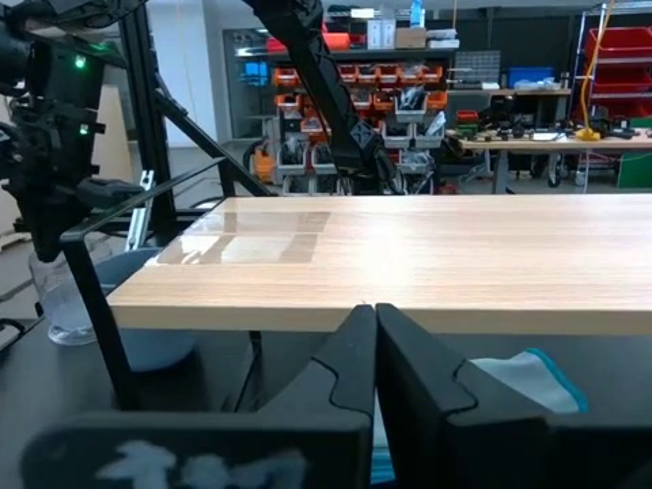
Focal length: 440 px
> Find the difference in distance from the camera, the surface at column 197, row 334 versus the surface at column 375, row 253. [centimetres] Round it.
20 centimetres
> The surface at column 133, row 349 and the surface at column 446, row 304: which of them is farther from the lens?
the surface at column 133, row 349
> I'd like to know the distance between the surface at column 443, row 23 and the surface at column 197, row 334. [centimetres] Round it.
394 centimetres
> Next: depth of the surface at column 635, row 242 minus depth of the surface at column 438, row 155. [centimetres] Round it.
-209 centimetres
